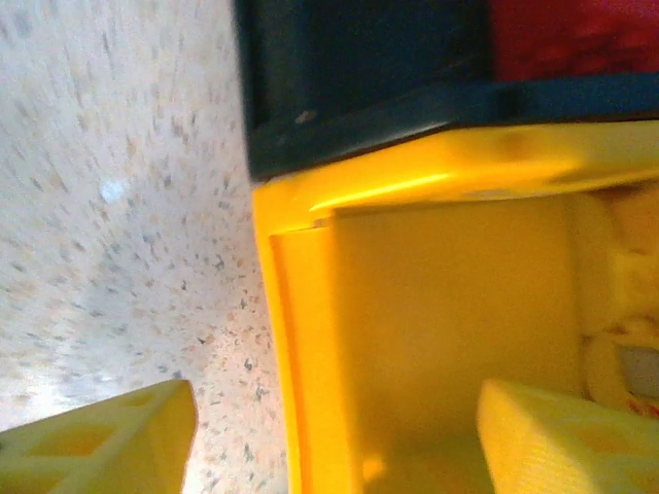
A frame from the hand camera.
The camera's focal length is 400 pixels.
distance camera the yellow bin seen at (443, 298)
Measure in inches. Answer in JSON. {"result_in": 6.4}
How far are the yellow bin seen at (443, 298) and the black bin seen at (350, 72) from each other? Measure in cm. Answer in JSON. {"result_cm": 9.8}
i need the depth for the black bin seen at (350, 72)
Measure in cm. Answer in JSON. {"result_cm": 15.9}
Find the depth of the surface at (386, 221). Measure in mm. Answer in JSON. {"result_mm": 157}
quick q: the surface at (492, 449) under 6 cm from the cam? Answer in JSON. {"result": false}
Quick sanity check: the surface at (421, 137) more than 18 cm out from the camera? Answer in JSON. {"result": false}
